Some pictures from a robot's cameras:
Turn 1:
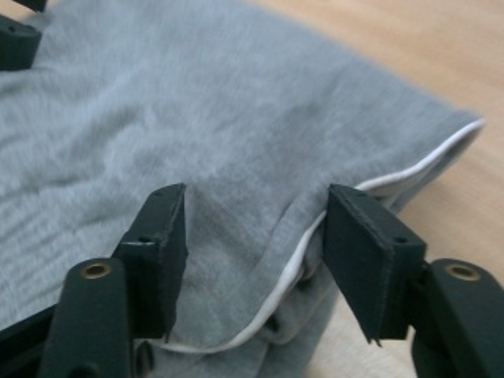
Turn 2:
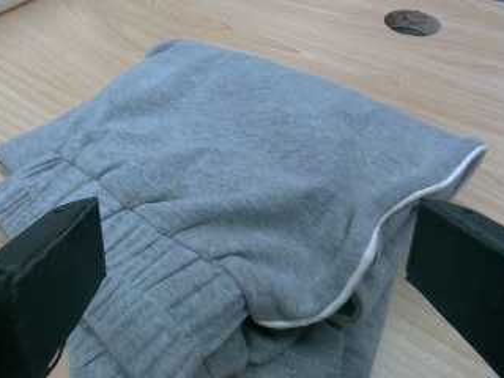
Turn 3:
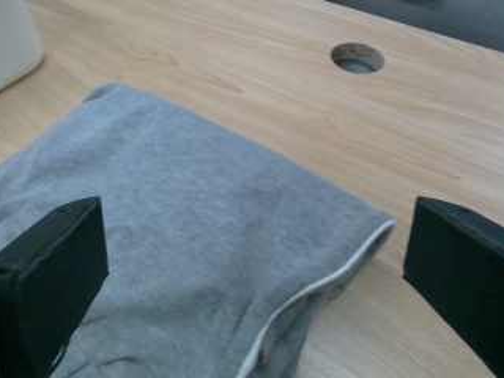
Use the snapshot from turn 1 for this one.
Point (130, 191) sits 140 millimeters from the camera.
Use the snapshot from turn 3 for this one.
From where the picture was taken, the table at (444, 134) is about 275 millimeters away.
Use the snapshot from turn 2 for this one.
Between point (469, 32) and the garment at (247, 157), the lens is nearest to the garment at (247, 157).
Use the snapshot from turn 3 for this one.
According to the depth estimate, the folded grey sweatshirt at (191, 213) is 166 millimeters from the camera.
